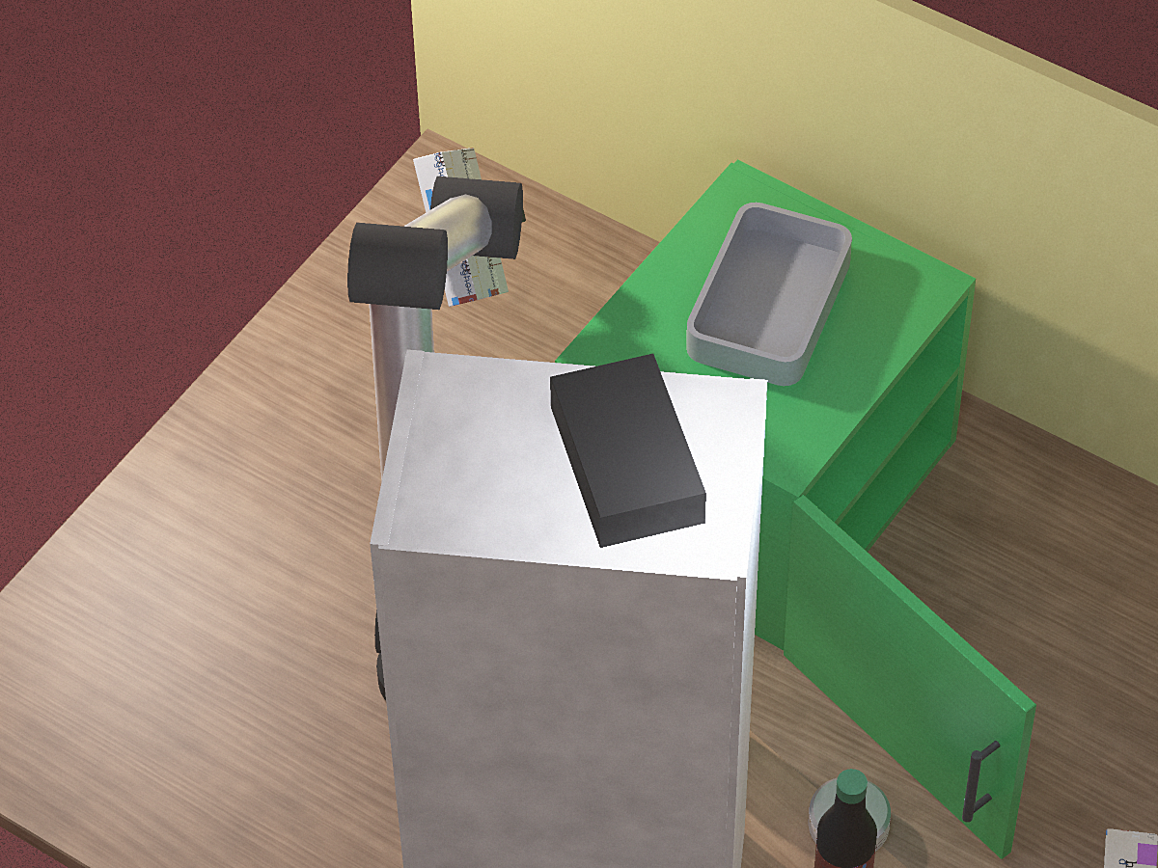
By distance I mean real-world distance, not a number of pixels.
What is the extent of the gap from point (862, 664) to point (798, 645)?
0.119m

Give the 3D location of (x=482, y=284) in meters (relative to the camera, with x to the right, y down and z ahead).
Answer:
(-0.104, -0.161, 3.698)

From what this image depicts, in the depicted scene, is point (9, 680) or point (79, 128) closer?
point (9, 680)

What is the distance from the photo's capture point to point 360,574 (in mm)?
3813

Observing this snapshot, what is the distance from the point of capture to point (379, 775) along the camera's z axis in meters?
3.653

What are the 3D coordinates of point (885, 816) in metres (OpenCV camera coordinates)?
(0.319, 0.398, 3.574)

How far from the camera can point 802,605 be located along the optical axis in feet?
11.907

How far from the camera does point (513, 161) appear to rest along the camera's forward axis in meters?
4.161

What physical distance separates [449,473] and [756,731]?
2.786 feet

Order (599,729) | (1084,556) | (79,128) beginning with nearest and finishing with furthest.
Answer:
1. (599,729)
2. (1084,556)
3. (79,128)

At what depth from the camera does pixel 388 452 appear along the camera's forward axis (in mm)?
2953

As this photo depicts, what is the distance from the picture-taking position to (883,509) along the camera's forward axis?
3840 millimetres

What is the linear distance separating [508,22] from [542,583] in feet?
4.021

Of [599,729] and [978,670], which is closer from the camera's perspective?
[599,729]

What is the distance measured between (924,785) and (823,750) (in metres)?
0.115

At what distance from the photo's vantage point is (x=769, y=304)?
3.667 m

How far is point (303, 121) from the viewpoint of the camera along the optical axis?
5210 mm
